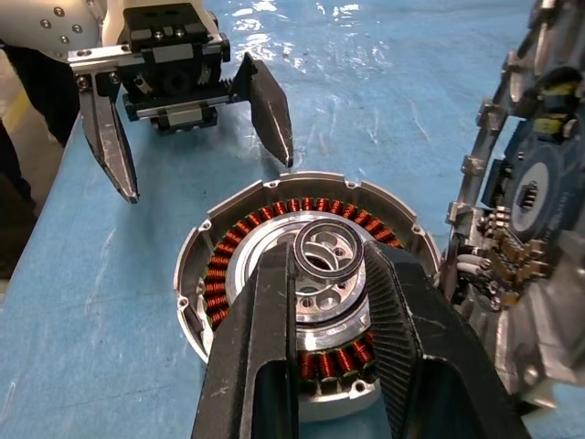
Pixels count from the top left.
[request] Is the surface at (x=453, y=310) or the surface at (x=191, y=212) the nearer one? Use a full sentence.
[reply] Measured from the camera, the closer of the surface at (x=453, y=310) and the surface at (x=191, y=212) is the surface at (x=453, y=310).
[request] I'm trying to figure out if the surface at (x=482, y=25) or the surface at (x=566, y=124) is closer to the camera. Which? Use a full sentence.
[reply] Between the surface at (x=482, y=25) and the surface at (x=566, y=124), the lens is nearest to the surface at (x=566, y=124).
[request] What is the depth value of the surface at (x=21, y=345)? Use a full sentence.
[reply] The depth of the surface at (x=21, y=345) is 0.156 metres.
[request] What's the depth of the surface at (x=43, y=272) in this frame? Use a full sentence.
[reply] The distance from the camera to the surface at (x=43, y=272) is 0.180 metres.
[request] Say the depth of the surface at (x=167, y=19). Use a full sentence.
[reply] The depth of the surface at (x=167, y=19) is 0.183 metres.
